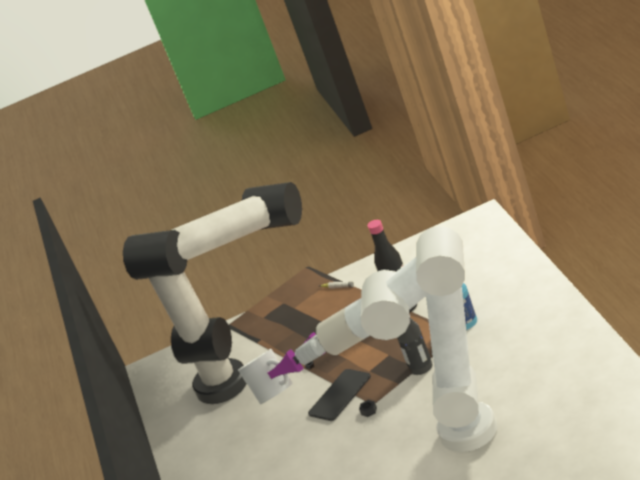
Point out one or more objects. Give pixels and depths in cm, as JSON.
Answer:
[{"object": "mug", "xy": [262, 379], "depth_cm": 279.2}, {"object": "phone", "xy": [339, 395], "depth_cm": 309.3}]

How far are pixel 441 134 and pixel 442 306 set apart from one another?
240.7 cm

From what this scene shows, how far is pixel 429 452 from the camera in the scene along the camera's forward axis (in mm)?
2866

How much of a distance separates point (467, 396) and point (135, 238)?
30.66 inches

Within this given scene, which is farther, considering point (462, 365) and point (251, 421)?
point (251, 421)

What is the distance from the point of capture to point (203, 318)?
3149mm

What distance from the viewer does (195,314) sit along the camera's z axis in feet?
10.26

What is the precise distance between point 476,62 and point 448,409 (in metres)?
1.96

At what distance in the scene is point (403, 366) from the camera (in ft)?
10.23

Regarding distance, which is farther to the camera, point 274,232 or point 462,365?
point 274,232

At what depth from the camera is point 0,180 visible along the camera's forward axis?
6.76 meters

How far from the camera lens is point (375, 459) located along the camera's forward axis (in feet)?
9.52

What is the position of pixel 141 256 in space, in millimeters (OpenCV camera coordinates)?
(-367, 34, 3022)

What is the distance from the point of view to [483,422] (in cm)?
283.3

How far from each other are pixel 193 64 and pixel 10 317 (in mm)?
1491

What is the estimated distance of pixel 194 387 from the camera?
3.24m

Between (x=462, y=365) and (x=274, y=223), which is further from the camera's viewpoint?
(x=274, y=223)

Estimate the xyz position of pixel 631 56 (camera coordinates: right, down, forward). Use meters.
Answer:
(1.230, -0.724, 5.796)
